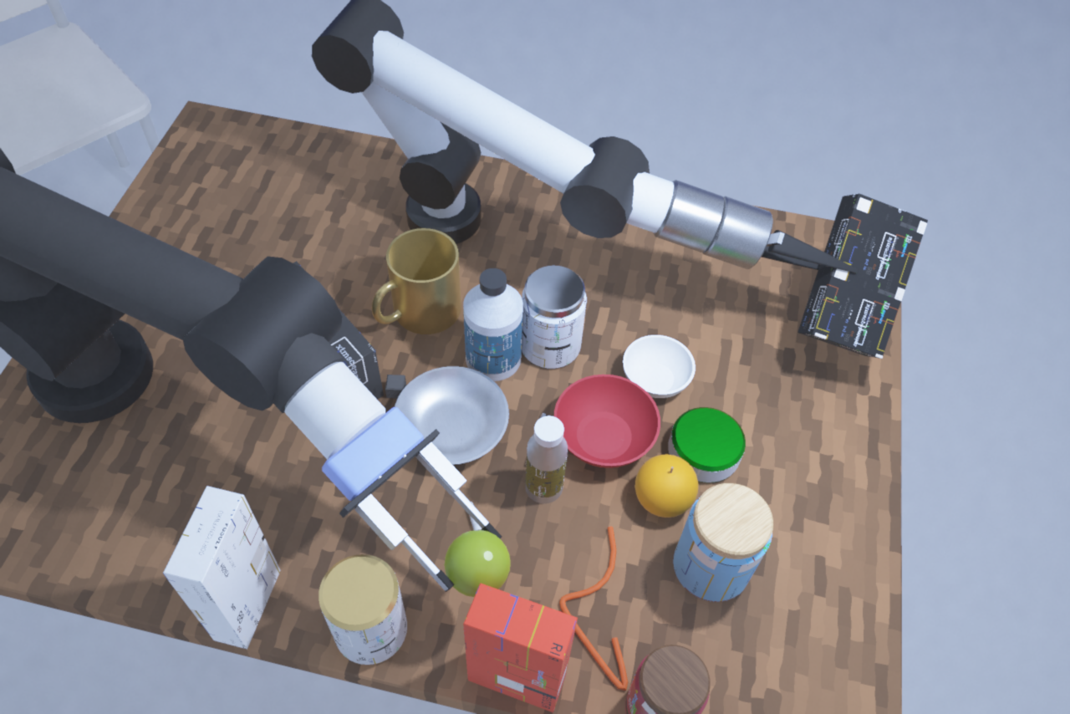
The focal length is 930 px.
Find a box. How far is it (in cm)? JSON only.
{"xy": [517, 646], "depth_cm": 79.1}
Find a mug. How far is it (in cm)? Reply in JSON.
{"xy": [425, 297], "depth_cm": 111.4}
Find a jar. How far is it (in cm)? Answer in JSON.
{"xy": [723, 542], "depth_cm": 89.1}
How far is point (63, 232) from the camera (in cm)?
87.5
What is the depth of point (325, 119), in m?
2.793
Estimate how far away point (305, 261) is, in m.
1.237
